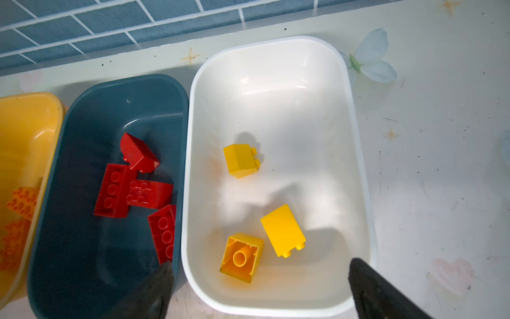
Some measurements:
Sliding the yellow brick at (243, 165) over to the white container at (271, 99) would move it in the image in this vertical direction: up.
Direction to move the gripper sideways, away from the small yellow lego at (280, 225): left.
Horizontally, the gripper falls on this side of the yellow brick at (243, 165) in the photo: right
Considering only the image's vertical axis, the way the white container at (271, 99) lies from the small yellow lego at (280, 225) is up.
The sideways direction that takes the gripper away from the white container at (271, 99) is left.
